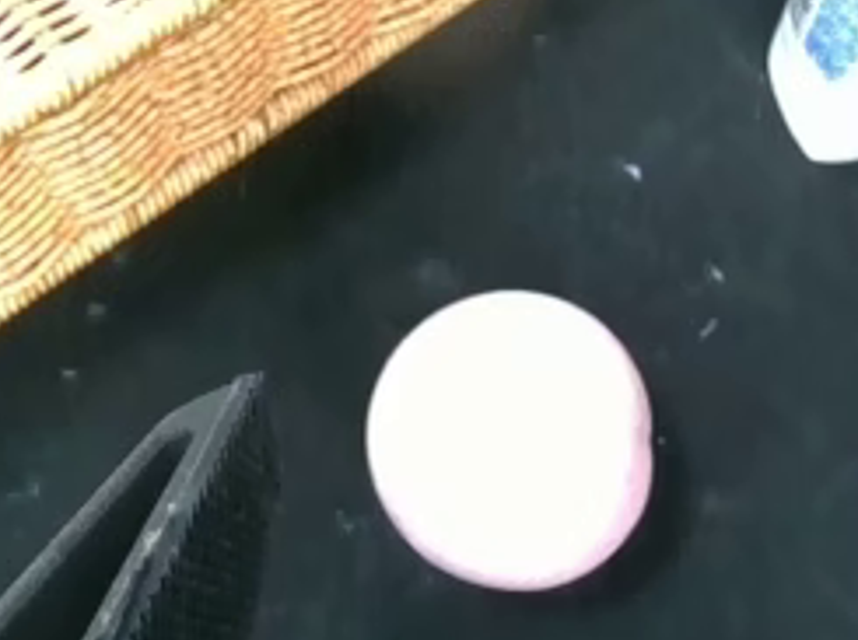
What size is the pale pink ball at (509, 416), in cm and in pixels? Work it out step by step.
True span ≈ 6.7 cm
Opposite edges: (509, 292), (509, 589)
Span in the image = 589 - 292 = 297 px
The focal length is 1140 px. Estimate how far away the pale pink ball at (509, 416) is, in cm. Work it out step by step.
Depth = focal length × true span / span in the image = 1140 × 6.7 / 297 = 25.7 cm
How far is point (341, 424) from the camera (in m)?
0.29
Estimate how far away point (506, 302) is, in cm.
25.7
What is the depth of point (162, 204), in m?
0.30
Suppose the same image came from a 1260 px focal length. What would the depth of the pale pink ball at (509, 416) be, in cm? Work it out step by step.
Depth = focal length × true span / span in the image = 1260 × 6.7 / 297 = 28.4 cm
